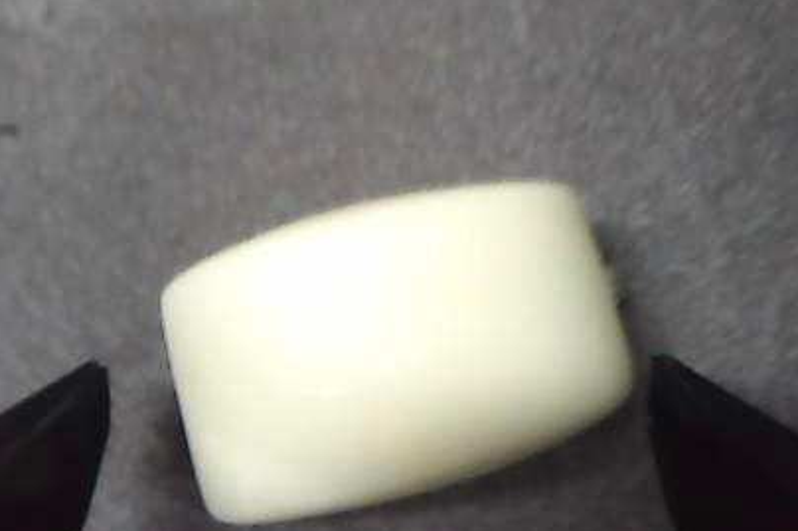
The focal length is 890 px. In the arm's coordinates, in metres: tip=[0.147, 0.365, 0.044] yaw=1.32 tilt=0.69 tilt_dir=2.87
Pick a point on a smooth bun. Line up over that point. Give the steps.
Smooth bun: at (394, 342)
Spot straight below the gripper: (386, 390)
Gap right in the image ≈ 0.000 m
Gap up in the image ≈ 0.004 m
Image right, in the arm's axes = (cos(yaw), sin(yaw)) = (cos(1.32), sin(1.32)) = (0.248, 0.969)
Image up, in the arm's axes = (-sin(yaw), cos(yaw)) = (-0.969, 0.248)
Move = gap right × image right + gap up × image up = 0.000 × (0.248, 0.969) + 0.004 × (-0.969, 0.248) = (-0.004, 0.001) m
New position = tip + move = (0.147, 0.365) + (-0.004, 0.001) = (0.143, 0.366) m
Distance to move = √((-0.004)² + 0.001²) = 0.004 m
Lined up before the move (within 0.02 m)? 0.004 < 0.02, so yes
